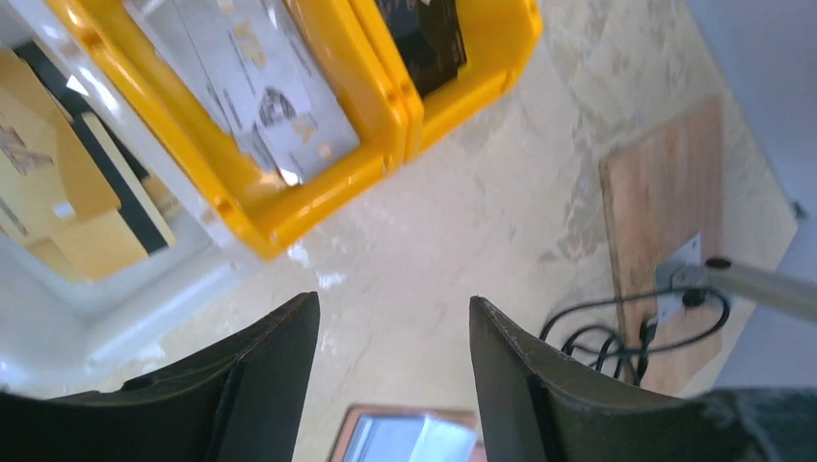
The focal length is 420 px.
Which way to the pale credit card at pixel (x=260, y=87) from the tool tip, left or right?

left

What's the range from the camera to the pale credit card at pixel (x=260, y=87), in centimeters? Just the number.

26.5

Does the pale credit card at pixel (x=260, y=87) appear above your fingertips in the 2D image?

yes

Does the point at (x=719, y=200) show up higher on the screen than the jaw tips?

yes

